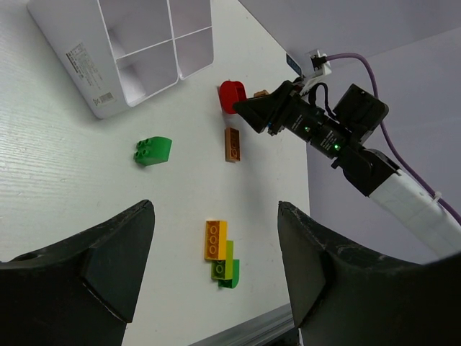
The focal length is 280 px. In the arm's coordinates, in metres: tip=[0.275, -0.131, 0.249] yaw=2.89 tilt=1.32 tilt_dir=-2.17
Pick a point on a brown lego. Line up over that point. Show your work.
Brown lego: at (233, 136)
Going straight down, the gripper lands at: (36, 226)
Gap right in the image ≈ 0.308 m
Gap up in the image ≈ 0.195 m
Image right, in the arm's axes = (cos(yaw), sin(yaw)) = (cos(2.89), sin(2.89)) = (-0.969, 0.249)
Image up, in the arm's axes = (-sin(yaw), cos(yaw)) = (-0.249, -0.969)
Move = gap right × image right + gap up × image up = 0.308 × (-0.969, 0.249) + 0.195 × (-0.249, -0.969) = (-0.347, -0.112) m
Goal = tip + move = (0.275, -0.131) + (-0.347, -0.112) = (-0.072, -0.243) m
Distance to move = √((-0.347)² + (-0.112)²) = 0.365 m
Already lined up (within 0.02 m)? 0.365 ≥ 0.02, so no
